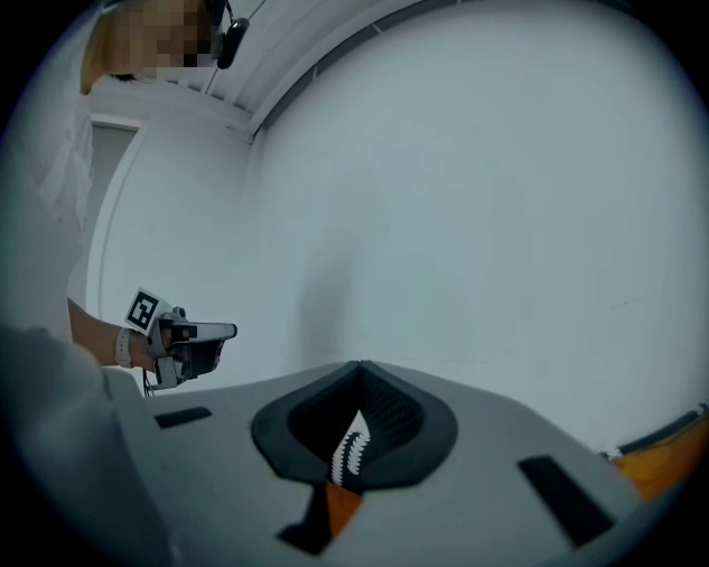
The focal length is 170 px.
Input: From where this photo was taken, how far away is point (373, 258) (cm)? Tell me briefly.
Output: The z-distance from the camera to point (373, 258) is 46 cm.
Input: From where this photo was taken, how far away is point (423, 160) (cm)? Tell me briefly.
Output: The z-distance from the camera to point (423, 160) is 37 cm.
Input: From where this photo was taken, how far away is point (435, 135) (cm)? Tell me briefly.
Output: The z-distance from the camera to point (435, 135) is 34 cm.
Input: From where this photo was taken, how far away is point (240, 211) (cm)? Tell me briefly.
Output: The z-distance from the camera to point (240, 211) is 109 cm.
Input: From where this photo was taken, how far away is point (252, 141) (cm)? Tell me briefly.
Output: The z-distance from the camera to point (252, 141) is 119 cm.
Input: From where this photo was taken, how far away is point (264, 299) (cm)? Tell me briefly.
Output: The z-distance from the camera to point (264, 299) is 85 cm.
